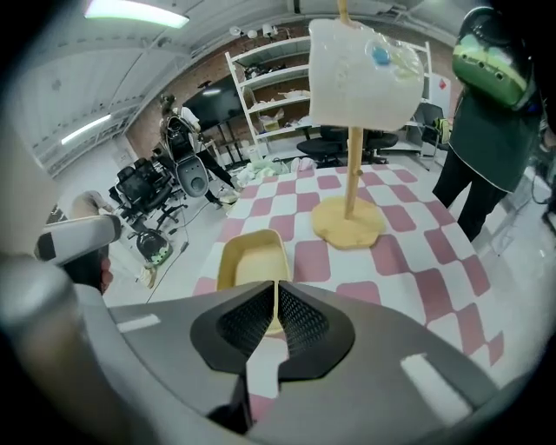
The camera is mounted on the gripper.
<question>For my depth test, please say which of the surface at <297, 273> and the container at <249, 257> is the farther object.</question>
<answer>container at <249, 257></answer>
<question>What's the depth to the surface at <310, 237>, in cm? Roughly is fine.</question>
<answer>26</answer>
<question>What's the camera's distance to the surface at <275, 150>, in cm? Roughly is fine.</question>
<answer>250</answer>
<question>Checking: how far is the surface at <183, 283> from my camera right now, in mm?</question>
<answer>982</answer>
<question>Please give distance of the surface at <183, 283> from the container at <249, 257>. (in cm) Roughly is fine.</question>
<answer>121</answer>
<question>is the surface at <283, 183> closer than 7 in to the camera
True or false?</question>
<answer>false</answer>
